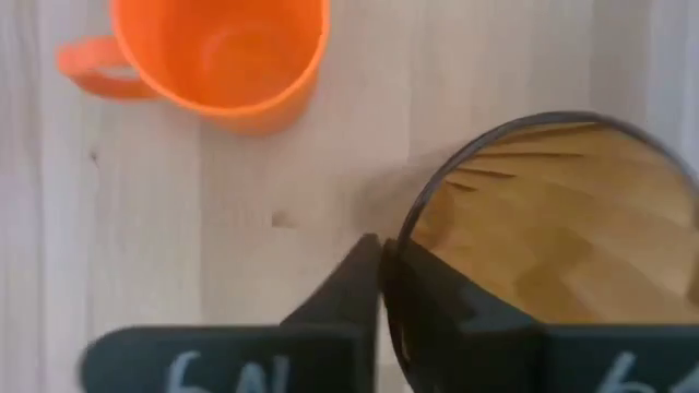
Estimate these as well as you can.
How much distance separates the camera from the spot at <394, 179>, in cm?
24.9cm

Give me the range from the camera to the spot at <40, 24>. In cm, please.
21.0cm

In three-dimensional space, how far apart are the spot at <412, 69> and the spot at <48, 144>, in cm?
23.6cm

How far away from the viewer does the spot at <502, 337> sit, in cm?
4.5cm

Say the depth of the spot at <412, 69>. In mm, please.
248mm

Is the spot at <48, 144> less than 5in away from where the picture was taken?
no

